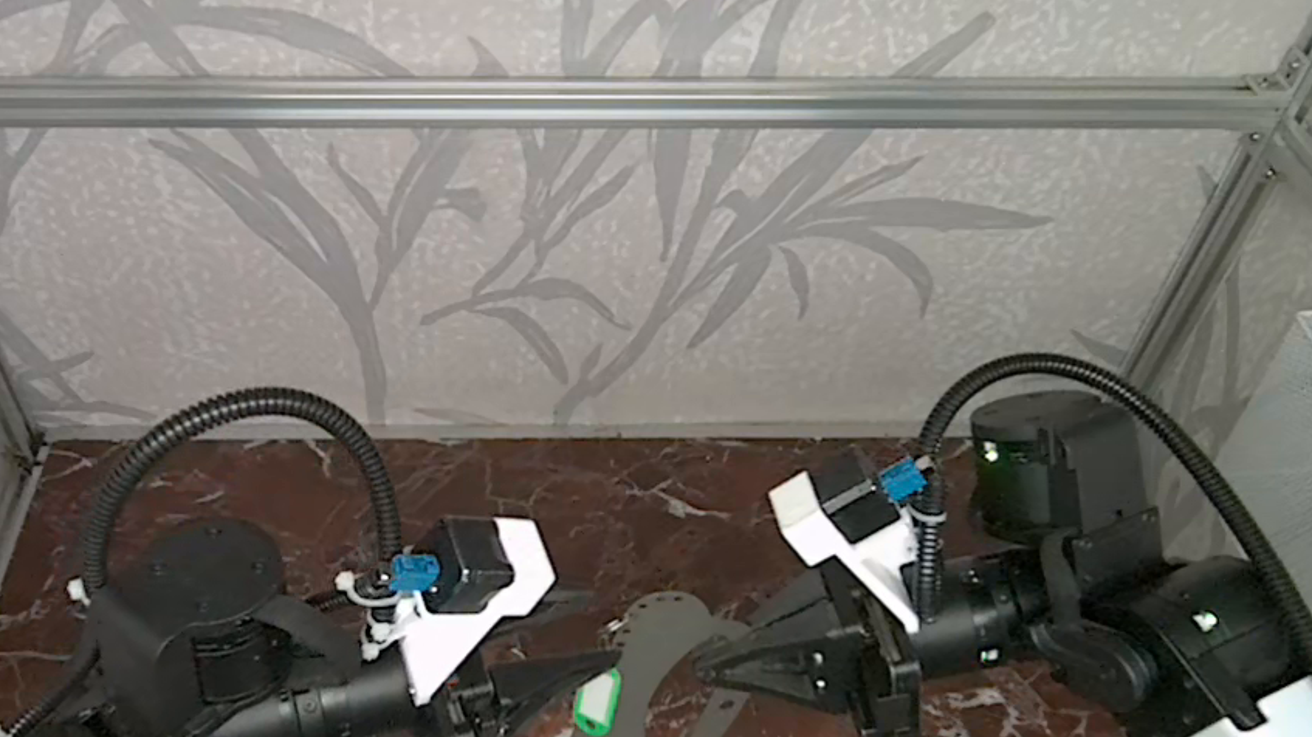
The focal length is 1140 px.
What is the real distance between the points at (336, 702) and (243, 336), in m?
0.77
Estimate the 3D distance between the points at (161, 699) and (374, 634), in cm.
8.5
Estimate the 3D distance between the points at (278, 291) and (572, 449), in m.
0.35
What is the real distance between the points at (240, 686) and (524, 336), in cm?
78.4
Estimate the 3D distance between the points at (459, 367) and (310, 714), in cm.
76.5
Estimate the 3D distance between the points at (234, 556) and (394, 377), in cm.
80.3
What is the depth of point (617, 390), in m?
1.23
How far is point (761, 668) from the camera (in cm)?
58.9
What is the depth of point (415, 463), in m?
1.21
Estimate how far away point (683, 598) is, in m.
0.56
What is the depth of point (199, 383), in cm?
121.9
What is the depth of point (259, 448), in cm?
122.8
